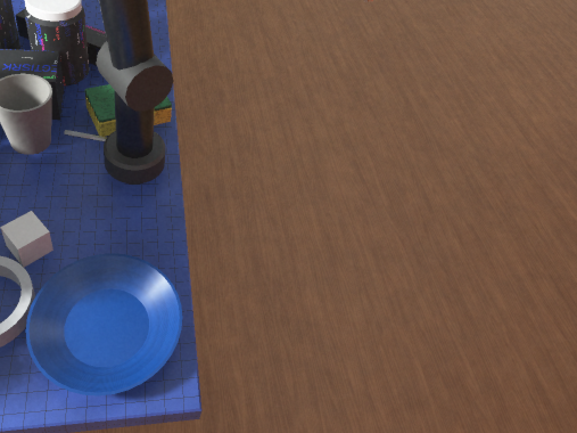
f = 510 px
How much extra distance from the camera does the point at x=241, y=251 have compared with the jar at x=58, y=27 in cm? roughly 111.7 cm
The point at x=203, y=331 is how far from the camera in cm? roughly 155.5 cm
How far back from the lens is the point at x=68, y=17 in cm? roughly 64.3 cm
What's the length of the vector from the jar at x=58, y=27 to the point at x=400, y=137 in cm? roughly 186.4 cm
